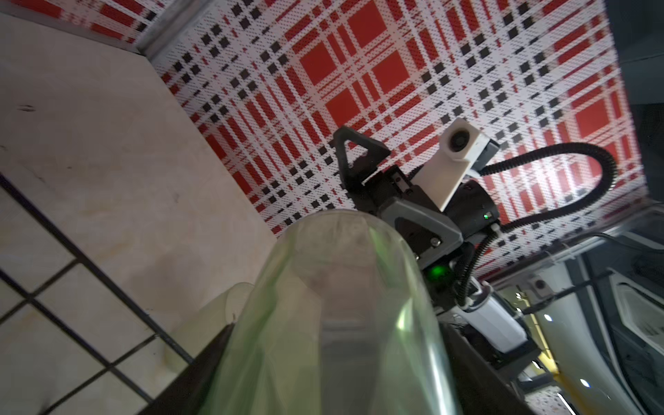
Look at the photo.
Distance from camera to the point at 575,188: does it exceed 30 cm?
Yes.
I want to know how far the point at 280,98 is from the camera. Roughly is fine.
About 61 cm.
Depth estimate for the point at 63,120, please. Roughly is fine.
About 32 cm.
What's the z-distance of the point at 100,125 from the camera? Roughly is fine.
About 36 cm.
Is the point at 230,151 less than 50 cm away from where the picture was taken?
No.
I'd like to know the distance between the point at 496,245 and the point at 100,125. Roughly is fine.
About 95 cm.
